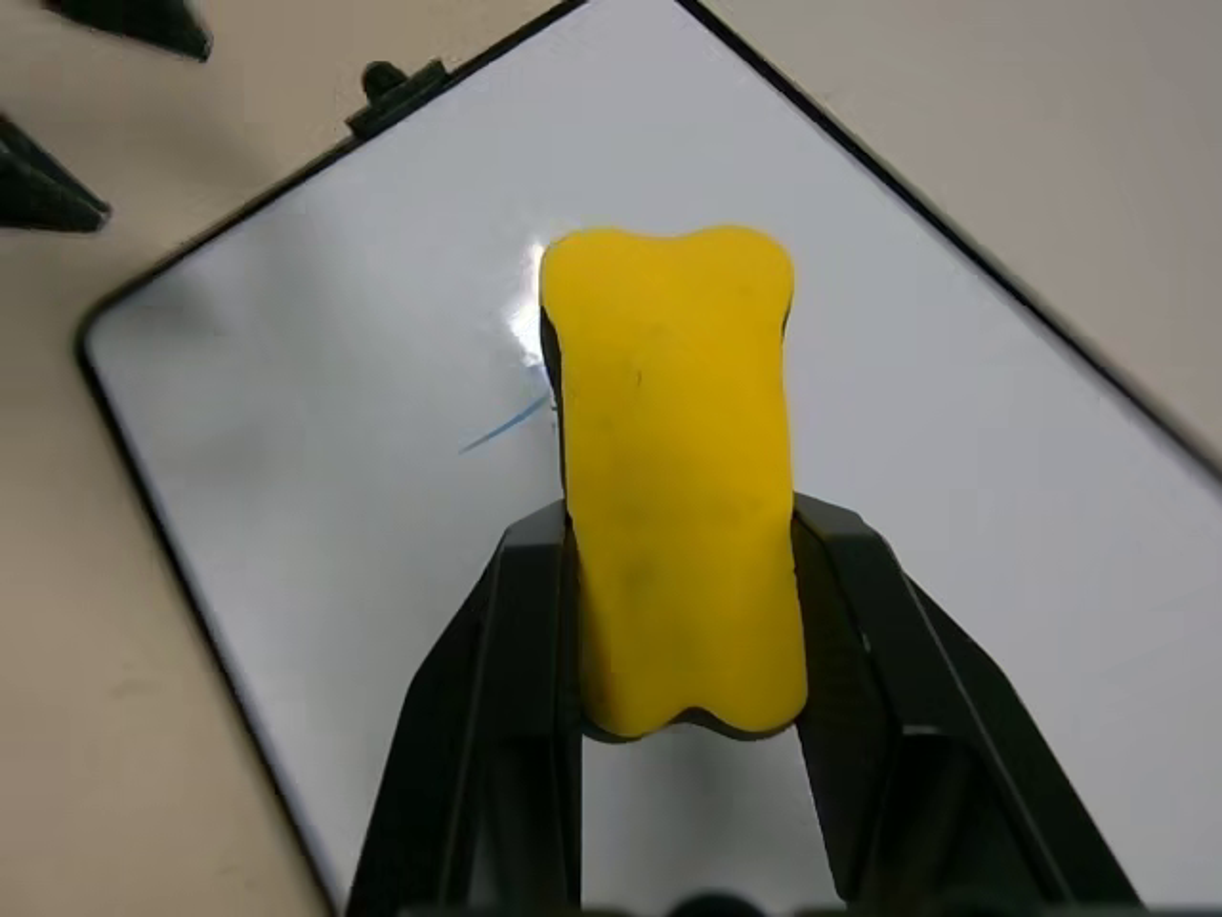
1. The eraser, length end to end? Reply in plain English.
The maximum extent of the eraser is roughly 60mm.
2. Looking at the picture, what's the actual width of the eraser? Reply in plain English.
To grasp the eraser, the gripper must open about 27mm.
